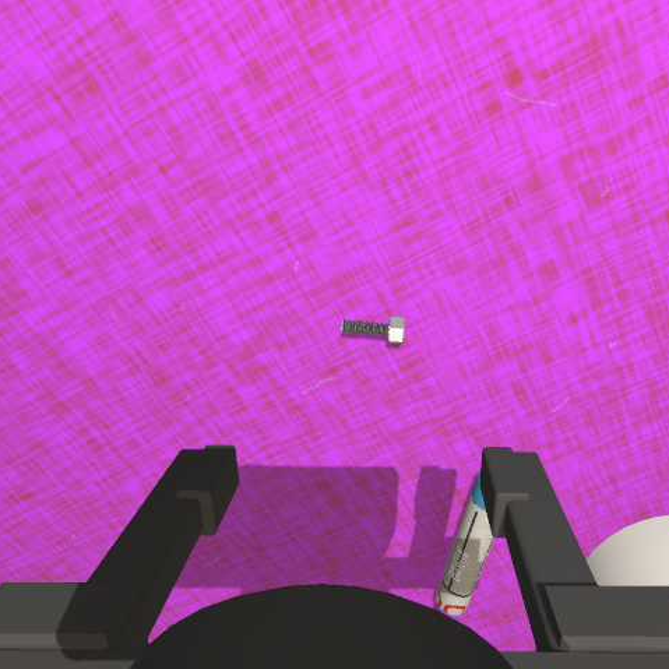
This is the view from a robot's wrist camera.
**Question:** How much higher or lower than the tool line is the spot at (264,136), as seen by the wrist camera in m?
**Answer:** Up 0.078 m

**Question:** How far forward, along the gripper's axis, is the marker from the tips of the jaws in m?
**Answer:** 0.067 m

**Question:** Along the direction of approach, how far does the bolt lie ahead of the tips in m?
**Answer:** 0.072 m

